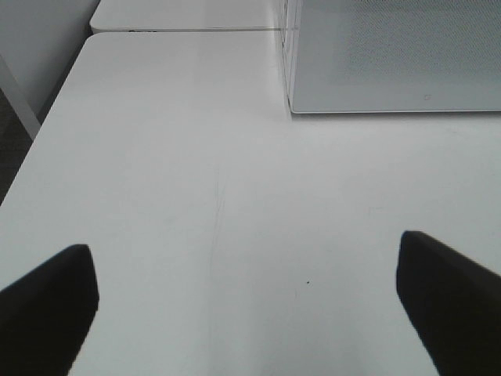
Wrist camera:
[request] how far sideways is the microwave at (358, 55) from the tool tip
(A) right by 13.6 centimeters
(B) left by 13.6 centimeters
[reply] (A)
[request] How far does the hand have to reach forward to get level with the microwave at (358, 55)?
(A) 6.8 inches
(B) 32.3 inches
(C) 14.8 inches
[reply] (C)
